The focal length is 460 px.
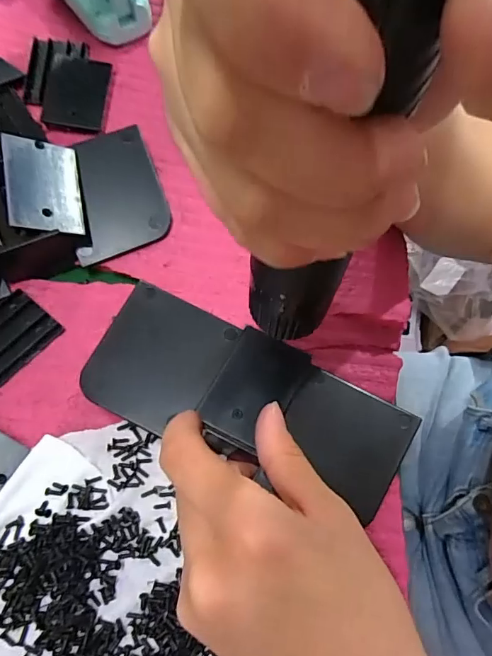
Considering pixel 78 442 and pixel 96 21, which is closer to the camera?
pixel 78 442

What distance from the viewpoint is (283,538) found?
13.8cm

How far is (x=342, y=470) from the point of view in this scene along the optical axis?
213 millimetres

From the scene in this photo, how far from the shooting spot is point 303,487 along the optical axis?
17.9 centimetres

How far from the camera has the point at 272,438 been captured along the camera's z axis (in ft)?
0.63

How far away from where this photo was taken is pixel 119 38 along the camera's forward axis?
1.133 ft

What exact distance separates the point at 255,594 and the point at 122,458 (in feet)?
0.39

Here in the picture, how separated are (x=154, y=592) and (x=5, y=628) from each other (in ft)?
0.21

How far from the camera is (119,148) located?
0.30m

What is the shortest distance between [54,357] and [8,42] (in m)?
0.23

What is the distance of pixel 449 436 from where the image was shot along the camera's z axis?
0.42 metres

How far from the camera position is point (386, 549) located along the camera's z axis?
214 mm

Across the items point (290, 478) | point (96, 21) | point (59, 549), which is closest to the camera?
point (290, 478)

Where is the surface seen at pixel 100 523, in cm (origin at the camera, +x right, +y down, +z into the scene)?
(-6.8, 9.7, 21.4)

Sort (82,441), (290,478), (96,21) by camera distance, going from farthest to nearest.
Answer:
(96,21)
(82,441)
(290,478)

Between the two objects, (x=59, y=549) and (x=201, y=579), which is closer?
(x=201, y=579)

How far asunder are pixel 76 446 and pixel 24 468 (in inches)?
0.98

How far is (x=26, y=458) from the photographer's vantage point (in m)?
0.23

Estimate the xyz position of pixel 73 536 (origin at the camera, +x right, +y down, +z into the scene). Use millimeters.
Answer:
(-80, 101, 211)

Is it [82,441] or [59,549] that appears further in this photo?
[82,441]

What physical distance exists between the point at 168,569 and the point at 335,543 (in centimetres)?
9.5

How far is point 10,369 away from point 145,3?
0.26 m

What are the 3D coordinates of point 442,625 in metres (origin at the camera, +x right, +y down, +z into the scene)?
(0.185, 0.284, 0.378)
